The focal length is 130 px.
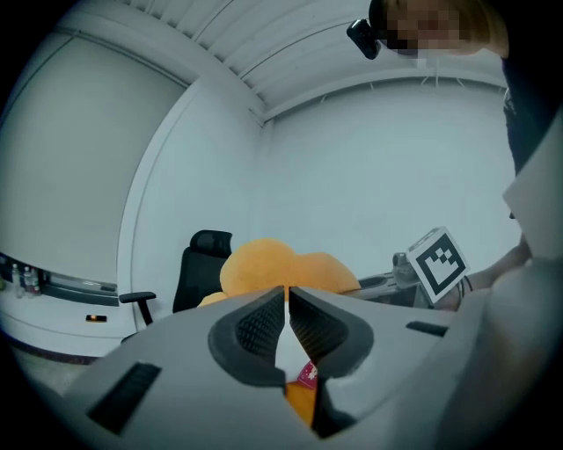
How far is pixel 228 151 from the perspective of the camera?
3.760 ft

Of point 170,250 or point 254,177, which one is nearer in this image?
point 170,250

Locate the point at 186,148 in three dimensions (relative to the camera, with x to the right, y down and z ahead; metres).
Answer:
(-0.775, -0.579, 0.824)

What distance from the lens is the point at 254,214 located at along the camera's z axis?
4.252 feet

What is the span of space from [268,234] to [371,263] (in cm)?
82.9

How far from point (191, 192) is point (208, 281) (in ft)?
2.188

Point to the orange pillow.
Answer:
(281, 268)

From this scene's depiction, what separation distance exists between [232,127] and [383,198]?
1527mm

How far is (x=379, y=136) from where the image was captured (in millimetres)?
801

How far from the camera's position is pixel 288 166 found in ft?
4.026

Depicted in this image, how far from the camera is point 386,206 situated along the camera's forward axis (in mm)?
710

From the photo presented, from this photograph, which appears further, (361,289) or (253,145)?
(253,145)

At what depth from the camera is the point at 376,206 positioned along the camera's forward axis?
0.748m

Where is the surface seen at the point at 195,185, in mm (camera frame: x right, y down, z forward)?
(-695, -286, 907)

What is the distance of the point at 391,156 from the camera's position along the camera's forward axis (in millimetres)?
733

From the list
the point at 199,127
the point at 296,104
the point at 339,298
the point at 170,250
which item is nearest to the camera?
the point at 339,298

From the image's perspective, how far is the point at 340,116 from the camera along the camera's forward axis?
1.032m

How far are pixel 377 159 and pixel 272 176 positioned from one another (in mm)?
954
